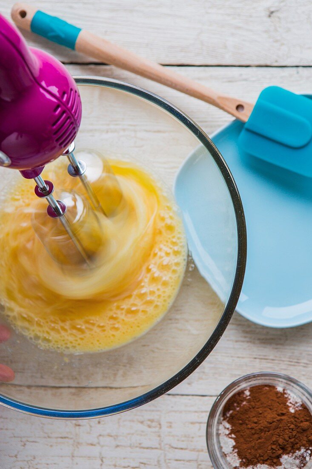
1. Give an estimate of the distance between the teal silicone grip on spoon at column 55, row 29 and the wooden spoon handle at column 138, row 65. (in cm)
8.0
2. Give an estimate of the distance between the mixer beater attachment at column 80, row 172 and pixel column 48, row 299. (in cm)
10.9
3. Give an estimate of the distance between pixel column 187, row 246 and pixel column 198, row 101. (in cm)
14.0
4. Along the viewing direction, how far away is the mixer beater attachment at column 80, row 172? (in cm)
46.2
